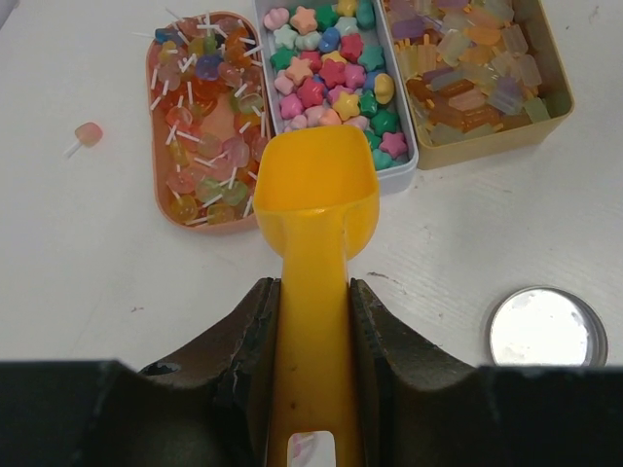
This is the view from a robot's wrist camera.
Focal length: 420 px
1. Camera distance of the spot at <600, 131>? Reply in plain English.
Seen from the camera, the spot at <600, 131> lies at a depth of 34.0cm.
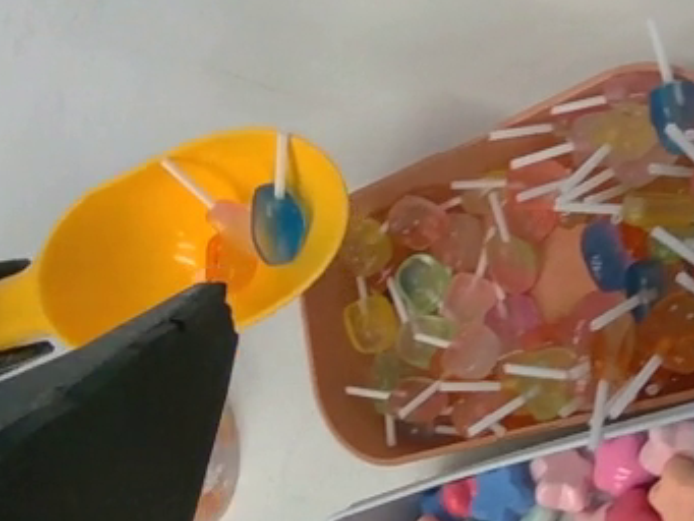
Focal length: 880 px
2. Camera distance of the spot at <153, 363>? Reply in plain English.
Seen from the camera, the spot at <153, 363> lies at a depth of 12.1cm.
